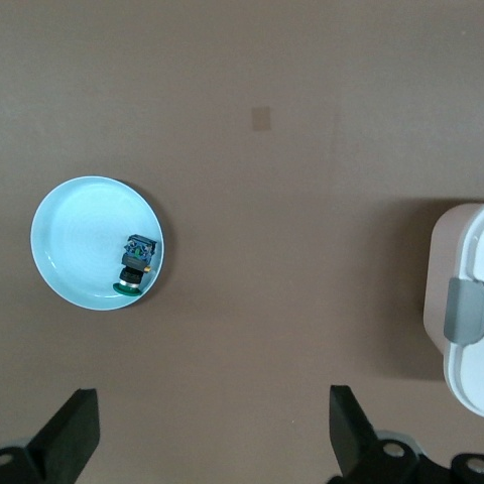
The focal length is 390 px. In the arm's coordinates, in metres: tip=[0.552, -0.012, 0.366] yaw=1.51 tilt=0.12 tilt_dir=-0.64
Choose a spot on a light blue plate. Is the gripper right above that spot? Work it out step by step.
Light blue plate: at (87, 219)
Where the gripper would land: (252, 239)
Gap right in the picture ~ -0.227 m
Gap up in the picture ~ 0.031 m
Picture right, in the arm's axes = (cos(yaw), sin(yaw)) = (cos(1.51), sin(1.51)) = (0.061, 0.998)
Picture up, in the arm's axes = (-sin(yaw), cos(yaw)) = (-0.998, 0.061)
Move = gap right * picture right + gap up * picture up = -0.227 * (0.061, 0.998) + 0.031 * (-0.998, 0.061) = (-0.045, -0.225) m
New position = tip + move = (0.552, -0.012) + (-0.045, -0.225) = (0.507, -0.237) m
Length of the move = sqrt((-0.045)**2 + (-0.225)**2) = 0.229 m
Lined up (within 0.02 m)? 0.229 >= 0.02, so no
